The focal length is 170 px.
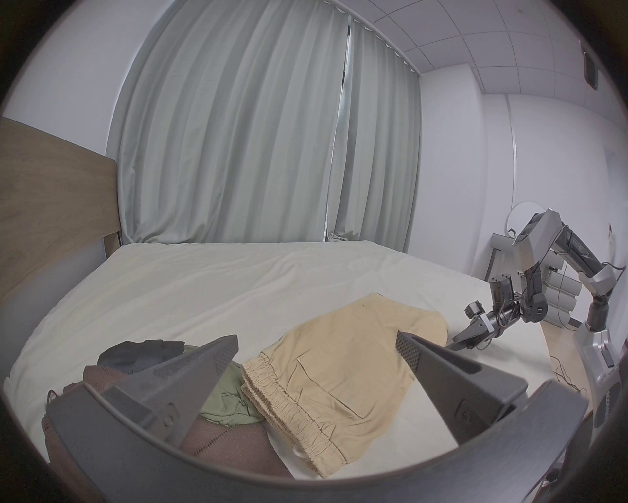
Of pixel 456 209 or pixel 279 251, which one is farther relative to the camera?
pixel 456 209

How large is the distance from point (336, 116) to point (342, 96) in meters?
0.23

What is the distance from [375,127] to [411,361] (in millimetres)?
1829

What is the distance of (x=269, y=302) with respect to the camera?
1.445ft

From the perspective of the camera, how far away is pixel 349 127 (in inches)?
48.27

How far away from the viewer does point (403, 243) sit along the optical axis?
2011 millimetres

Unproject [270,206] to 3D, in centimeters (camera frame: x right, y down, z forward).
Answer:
(-29.8, -31.2, 111.7)

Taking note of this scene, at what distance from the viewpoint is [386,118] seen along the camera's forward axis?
136.5cm

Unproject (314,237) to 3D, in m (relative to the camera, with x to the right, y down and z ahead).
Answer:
(0.006, -0.120, 1.384)

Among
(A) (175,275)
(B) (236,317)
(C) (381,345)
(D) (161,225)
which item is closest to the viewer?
(C) (381,345)

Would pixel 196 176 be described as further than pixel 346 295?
Yes

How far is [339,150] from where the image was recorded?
1.24m

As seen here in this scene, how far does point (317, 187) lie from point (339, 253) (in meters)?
0.56

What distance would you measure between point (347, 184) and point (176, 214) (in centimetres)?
127.8

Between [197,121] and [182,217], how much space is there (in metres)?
0.58

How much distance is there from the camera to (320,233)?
1404 millimetres

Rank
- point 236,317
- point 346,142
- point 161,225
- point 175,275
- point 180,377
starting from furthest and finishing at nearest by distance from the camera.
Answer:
point 346,142
point 161,225
point 175,275
point 236,317
point 180,377

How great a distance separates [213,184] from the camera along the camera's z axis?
88.2 centimetres

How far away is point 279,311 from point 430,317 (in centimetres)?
40.9

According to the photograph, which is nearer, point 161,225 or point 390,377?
point 390,377

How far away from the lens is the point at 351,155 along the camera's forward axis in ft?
4.27

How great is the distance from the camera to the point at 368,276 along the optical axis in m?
0.71

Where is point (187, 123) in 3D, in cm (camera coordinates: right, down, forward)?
(-72.1, -73.1, 67.6)
